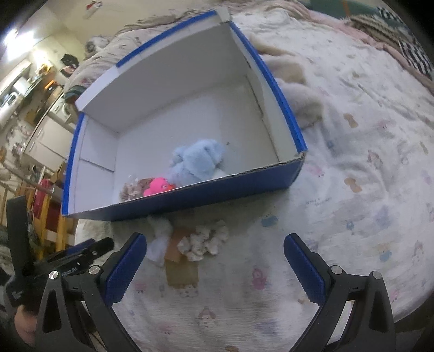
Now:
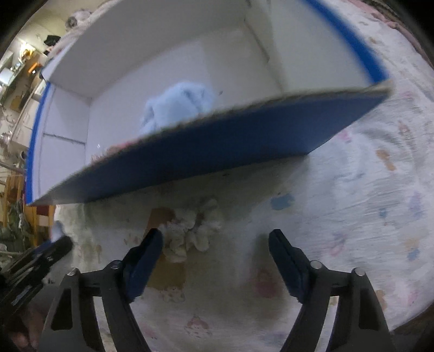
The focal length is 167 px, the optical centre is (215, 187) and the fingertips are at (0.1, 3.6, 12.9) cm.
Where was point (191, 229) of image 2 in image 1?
[206, 240]
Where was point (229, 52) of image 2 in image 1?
[234, 107]
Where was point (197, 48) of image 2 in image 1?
[210, 102]
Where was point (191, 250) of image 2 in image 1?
[206, 254]
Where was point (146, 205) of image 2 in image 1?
[170, 224]
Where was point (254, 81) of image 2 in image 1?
[252, 134]
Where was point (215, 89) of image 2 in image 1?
[224, 140]
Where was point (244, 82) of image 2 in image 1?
[245, 135]
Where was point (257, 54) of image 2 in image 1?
[255, 108]
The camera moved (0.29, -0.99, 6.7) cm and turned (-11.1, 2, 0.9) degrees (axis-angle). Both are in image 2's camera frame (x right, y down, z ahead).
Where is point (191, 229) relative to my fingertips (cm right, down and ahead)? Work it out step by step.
In image 1: (206, 240)
Lens distortion: too large to triangulate
Depth by eye ~ 14.0 cm
Right of the camera = (x - centre x) * depth / focal length = (191 - 215) * 14.0 / 167 = -2.0 cm
Down from the camera = (y - centre y) * depth / focal length = (229 - 187) * 14.0 / 167 = 3.5 cm
From the fingertips = (right, down, depth) - fingertips = (-2.0, 3.5, 14.0) - (0.1, 3.6, 12.9) = (-2.1, -0.1, 1.1) cm
Between the fingers? maybe
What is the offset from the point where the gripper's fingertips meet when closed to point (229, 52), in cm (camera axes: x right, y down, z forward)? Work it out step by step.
In image 1: (234, 107)
Lens distortion: too large to triangulate
Depth by eye ~ 15.2 cm
Right of the camera ~ 1.6 cm
Down from the camera ~ -16.4 cm
From the fingertips = (right, down, depth) - fingertips = (1.6, -16.4, 15.2) - (0.1, 3.6, 12.9) = (1.5, -20.0, 2.3) cm
Between the fingers? no
